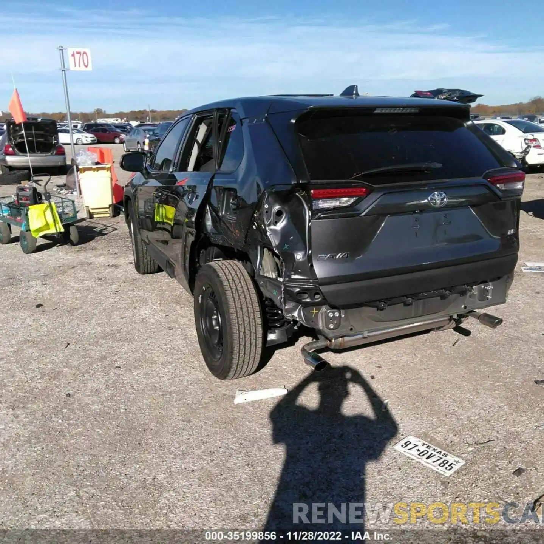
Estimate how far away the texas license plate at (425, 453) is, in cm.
296.3
